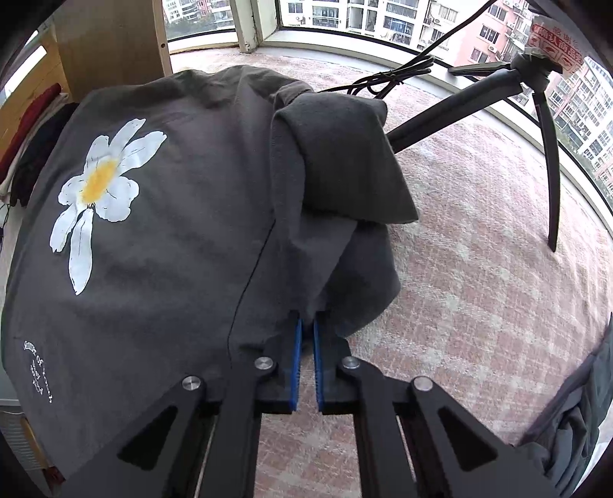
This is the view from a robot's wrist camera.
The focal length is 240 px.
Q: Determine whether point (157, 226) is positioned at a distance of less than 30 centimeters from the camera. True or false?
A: True.
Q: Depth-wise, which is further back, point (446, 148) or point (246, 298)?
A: Point (446, 148).
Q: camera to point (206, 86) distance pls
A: Around 21 centimeters.
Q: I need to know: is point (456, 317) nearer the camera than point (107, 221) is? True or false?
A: True.
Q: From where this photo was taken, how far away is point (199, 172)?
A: Around 18 centimeters.
